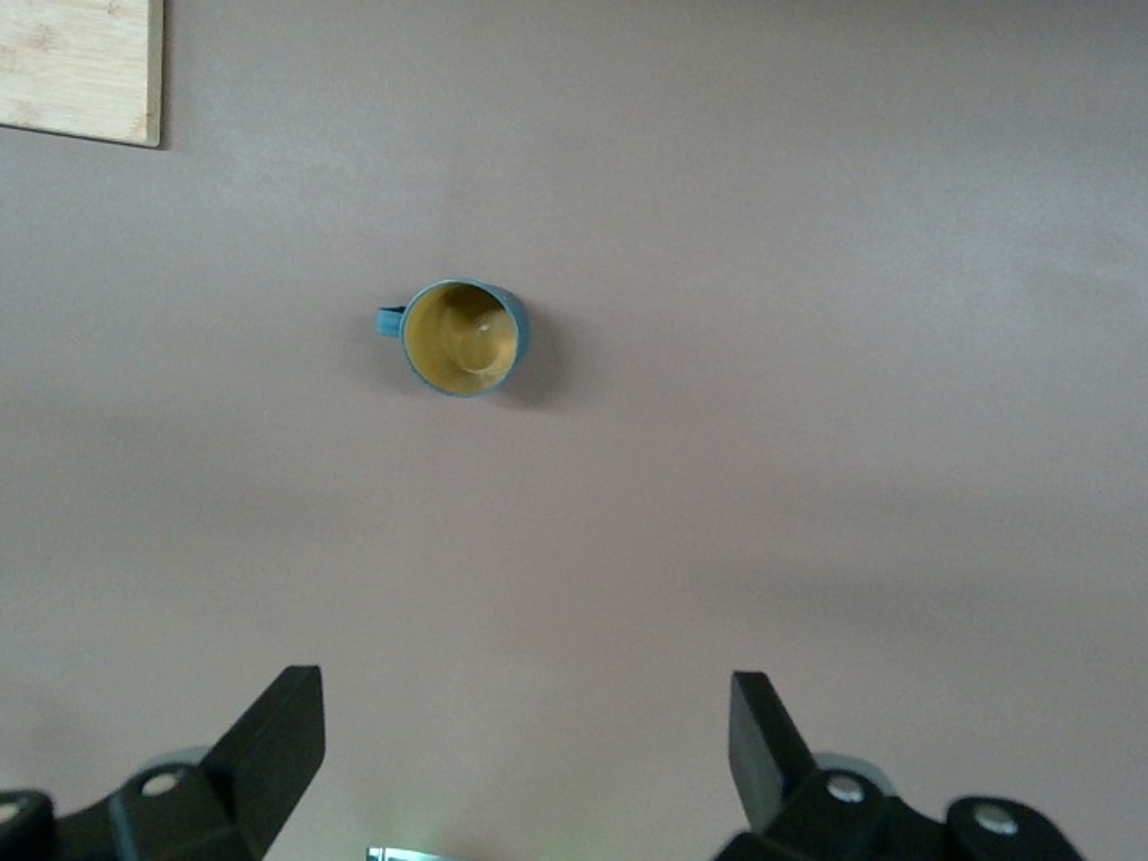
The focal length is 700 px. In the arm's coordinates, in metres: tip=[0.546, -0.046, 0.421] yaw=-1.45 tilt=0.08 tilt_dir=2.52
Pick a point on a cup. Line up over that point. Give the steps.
Cup: pixel (463, 330)
Spot straight below the gripper: (588, 415)
Error right in the image ≈ -0.101 m
Error up in the image ≈ 0.072 m
Image right, in the arm's axes = (cos(yaw), sin(yaw)) = (cos(-1.45), sin(-1.45)) = (0.121, -0.993)
Image up, in the arm's axes = (-sin(yaw), cos(yaw)) = (0.993, 0.121)
Move = error right × image right + error up × image up = -0.101 × (0.121, -0.993) + 0.072 × (0.993, 0.121) = (0.059, 0.109) m
Target = tip + move = (0.546, -0.046) + (0.059, 0.109) = (0.605, 0.063) m
Length of the move = √(0.059² + 0.109²) = 0.124 m
Lined up already (within 0.02 m)? 0.124 ≥ 0.02, so no
